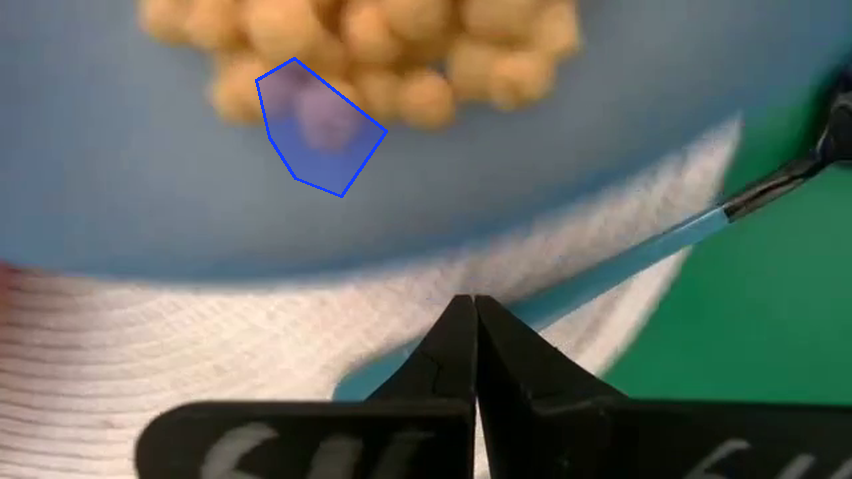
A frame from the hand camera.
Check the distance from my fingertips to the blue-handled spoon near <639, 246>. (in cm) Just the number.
4.5
